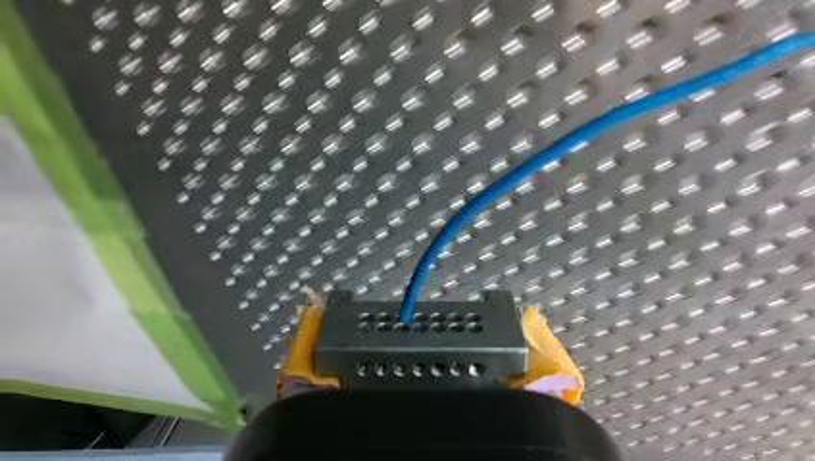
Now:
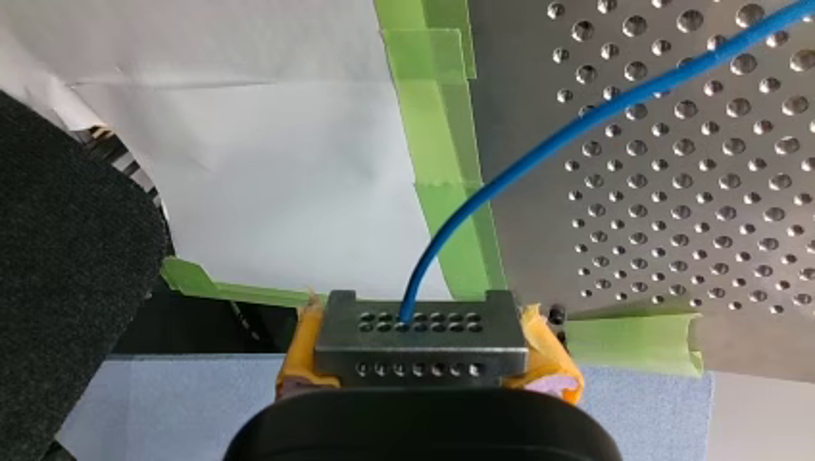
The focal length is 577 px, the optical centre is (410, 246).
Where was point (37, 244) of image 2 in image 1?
out of view
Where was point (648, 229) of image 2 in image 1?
hidden
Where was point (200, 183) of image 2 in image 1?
out of view
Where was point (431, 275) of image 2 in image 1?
[171, 382]
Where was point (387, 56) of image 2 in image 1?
[71, 212]
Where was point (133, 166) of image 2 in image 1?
out of view
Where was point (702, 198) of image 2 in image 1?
hidden
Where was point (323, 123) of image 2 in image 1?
[40, 255]
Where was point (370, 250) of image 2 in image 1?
[113, 359]
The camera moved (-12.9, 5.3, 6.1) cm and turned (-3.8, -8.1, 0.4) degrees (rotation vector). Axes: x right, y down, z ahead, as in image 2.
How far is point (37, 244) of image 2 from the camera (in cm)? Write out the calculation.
Same point in image 1: out of view, so can't triangulate
Estimated depth: about 42.5 cm
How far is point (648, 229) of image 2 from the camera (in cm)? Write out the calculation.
Same point in image 1: hidden, so can't triangulate
Estimated depth: about 30.5 cm
